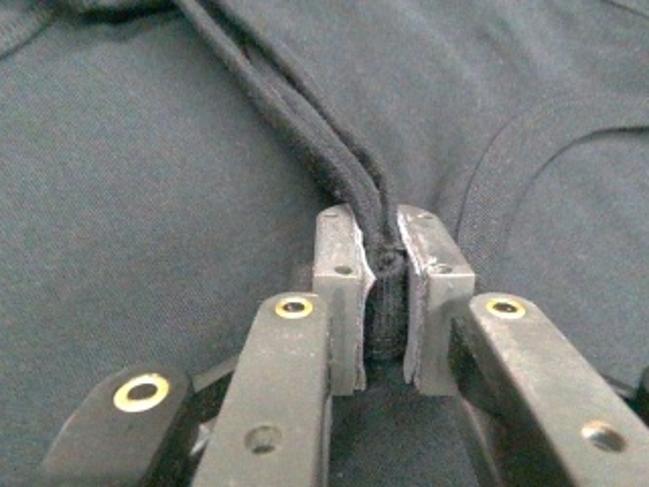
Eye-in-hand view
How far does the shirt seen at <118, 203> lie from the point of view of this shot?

12.0 centimeters

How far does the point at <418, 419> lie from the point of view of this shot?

9.4 centimeters

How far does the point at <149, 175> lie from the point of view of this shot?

12.3 centimeters

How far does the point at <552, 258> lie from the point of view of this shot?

12.0 centimeters

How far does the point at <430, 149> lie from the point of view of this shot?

13.2 centimeters

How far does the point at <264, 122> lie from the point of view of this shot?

12.5 centimeters

